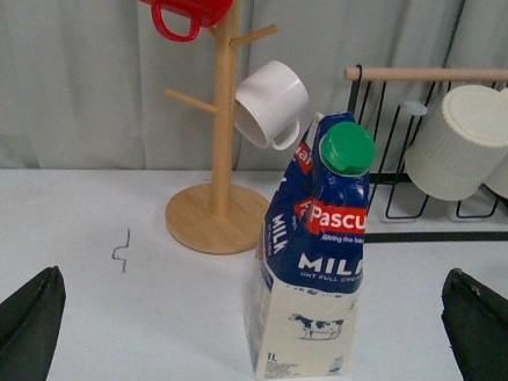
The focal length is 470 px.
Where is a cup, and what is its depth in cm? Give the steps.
Pixel: (270, 96)
Edges: (259, 146), (280, 63)
Size in the image = sqrt((280 - 259)^2 + (146 - 63)^2) = 86 px
True size: about 9.0 cm
Depth = focal length * true size / size in the image = 470 * 9.0 / 86 = 49.2 cm
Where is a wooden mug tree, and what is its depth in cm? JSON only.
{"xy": [215, 216], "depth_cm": 52.5}
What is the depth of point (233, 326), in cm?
41.1
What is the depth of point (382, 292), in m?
0.448
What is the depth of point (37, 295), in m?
0.087
